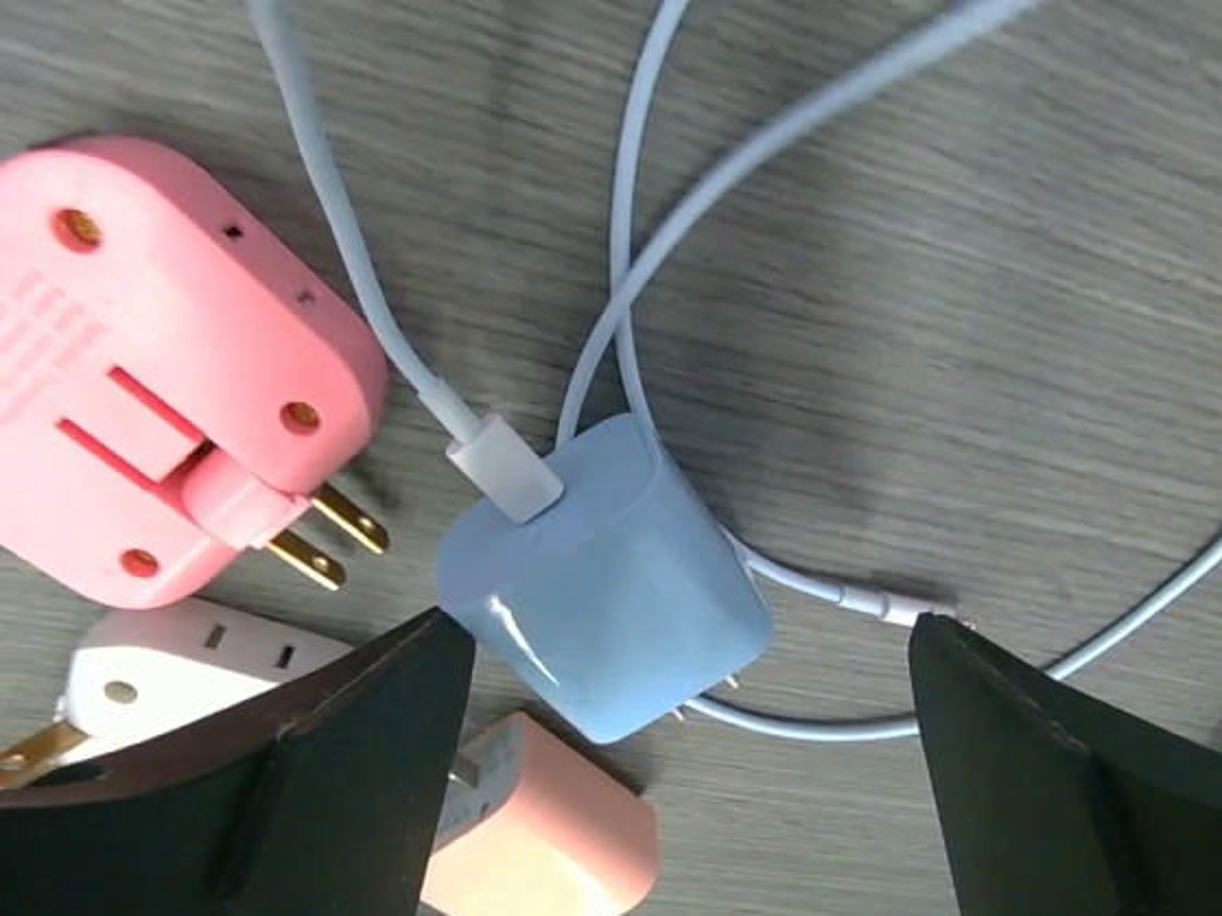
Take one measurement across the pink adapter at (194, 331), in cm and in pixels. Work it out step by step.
True size ≈ 7.0 cm
Edges: (194, 162), (194, 593)
Apparent size = 593 - 162 = 431 px
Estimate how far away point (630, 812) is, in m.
0.19
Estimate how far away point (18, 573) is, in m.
0.16
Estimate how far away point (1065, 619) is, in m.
0.19
